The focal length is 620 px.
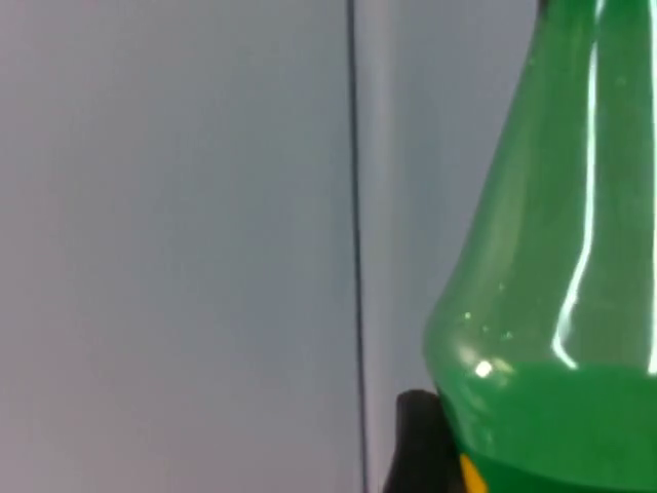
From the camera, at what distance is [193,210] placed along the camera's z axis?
28.2 centimetres

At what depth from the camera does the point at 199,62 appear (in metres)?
0.265

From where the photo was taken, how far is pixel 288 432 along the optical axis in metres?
0.305

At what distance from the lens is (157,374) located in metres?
0.308

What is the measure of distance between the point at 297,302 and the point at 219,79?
10.4 cm

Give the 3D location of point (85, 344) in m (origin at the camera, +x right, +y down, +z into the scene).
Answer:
(-0.121, 0.040, 0.315)

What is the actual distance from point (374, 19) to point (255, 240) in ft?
0.350

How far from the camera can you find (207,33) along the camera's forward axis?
261 millimetres

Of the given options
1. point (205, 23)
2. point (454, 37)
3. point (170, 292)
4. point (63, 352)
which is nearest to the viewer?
point (454, 37)

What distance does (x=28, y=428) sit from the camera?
34.5 cm

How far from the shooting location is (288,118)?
26.7cm

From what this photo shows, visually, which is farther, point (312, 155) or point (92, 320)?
point (92, 320)

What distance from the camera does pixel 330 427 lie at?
30.2 centimetres

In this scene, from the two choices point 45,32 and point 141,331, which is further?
point 141,331

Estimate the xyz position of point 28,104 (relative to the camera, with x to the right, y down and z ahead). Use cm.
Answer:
(-13.2, -7.1, 27.8)

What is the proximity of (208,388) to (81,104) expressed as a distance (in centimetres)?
14.2

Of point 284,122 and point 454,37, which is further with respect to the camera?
point 284,122

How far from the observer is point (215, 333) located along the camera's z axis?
11.67 inches

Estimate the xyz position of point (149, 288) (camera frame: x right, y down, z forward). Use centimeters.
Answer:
(-8.3, 1.1, 29.3)

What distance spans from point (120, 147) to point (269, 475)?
172mm

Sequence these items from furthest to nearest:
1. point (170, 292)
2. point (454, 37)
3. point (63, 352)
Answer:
point (63, 352), point (170, 292), point (454, 37)

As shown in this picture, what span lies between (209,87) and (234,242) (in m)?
0.068

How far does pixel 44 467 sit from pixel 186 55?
239mm
